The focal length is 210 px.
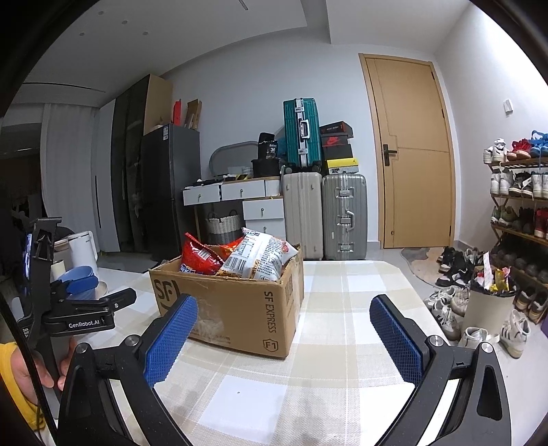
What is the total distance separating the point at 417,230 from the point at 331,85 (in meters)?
2.133

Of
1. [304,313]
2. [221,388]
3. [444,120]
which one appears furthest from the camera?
[444,120]

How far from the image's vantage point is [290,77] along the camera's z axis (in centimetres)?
212.9

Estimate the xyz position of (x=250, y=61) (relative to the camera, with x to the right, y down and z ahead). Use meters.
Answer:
(-0.437, -2.431, 2.129)

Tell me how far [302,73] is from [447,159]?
2211 millimetres

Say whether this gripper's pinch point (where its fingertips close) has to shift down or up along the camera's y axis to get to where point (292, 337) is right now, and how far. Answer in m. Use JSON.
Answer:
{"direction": "down", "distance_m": 0.097}

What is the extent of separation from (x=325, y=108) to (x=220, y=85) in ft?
4.870

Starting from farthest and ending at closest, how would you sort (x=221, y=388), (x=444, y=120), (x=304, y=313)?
(x=444, y=120), (x=304, y=313), (x=221, y=388)

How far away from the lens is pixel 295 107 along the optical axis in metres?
1.891

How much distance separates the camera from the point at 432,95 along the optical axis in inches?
72.74

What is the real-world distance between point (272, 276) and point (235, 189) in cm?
189.9

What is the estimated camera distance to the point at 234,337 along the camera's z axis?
24.2cm

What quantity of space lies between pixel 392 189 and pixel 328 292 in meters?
2.285

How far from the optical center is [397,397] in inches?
5.71

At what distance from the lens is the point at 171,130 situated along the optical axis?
6.258 ft

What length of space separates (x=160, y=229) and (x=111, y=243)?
4.612 ft

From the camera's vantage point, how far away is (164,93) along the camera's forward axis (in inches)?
89.19

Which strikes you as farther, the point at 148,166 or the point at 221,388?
the point at 148,166

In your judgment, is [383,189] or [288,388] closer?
[288,388]

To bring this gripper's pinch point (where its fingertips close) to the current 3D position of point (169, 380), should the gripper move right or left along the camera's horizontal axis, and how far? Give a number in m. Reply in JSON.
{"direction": "left", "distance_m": 0.138}

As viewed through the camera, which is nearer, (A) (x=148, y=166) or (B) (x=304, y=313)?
(B) (x=304, y=313)

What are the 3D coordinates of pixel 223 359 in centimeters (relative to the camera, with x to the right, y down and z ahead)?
(-7.6, 15.9, 23.4)

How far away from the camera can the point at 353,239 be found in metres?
1.935

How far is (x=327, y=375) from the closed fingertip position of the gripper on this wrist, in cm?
15.0

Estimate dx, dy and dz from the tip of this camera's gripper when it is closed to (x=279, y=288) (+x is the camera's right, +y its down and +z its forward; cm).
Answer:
(-0.4, 1.6, 8.3)

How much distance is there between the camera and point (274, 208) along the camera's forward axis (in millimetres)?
2053

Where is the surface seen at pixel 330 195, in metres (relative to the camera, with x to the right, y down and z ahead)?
(0.448, -0.385, 1.880)
